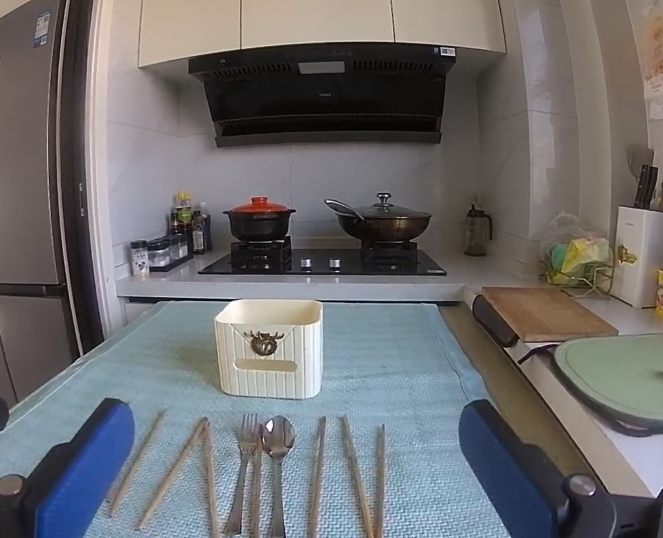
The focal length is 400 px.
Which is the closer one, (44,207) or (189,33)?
(44,207)

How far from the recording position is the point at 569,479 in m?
0.072

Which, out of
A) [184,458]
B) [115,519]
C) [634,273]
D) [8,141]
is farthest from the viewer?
[8,141]

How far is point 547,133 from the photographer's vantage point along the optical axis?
1023 mm

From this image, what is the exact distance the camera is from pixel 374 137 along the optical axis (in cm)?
146.2

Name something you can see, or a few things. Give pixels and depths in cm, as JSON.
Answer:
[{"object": "spoon", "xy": [277, 465], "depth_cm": 43.3}, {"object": "empty holder", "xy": [270, 348], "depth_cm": 57.3}, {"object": "fork", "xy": [241, 472], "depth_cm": 41.4}]

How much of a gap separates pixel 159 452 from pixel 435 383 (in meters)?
0.448

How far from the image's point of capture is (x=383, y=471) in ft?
1.385

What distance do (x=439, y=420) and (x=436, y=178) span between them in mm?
1210

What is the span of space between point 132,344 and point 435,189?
1.263 meters

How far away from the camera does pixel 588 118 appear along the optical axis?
0.942 meters

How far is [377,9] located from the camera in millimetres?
1078

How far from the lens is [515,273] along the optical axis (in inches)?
45.51

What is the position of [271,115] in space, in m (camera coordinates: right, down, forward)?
(-0.217, -0.579, 1.400)

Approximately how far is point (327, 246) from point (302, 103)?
584mm

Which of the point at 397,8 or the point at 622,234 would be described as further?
the point at 397,8

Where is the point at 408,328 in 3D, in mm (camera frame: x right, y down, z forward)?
(178, 135, 893)

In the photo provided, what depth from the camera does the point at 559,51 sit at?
3.151 feet
